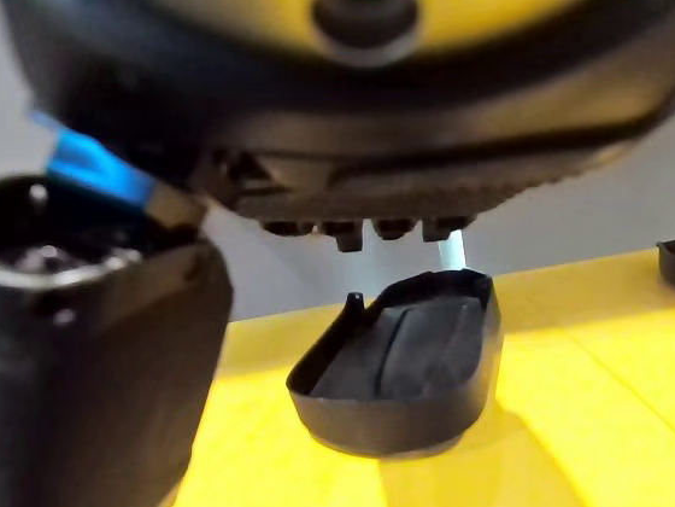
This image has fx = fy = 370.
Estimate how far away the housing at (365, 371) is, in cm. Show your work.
Real size ≈ 16.2 cm
Opposite edges: (286, 382), (499, 353)
Size in the image = √((499 − 286)² + (382 − 353)²) = 215 px
Distance = focal length × real size ÷ size in the image = 370 × 16.2 ÷ 215 = 27.9 cm
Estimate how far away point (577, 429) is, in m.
0.200
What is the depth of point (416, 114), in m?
0.046
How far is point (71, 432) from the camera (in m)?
0.045
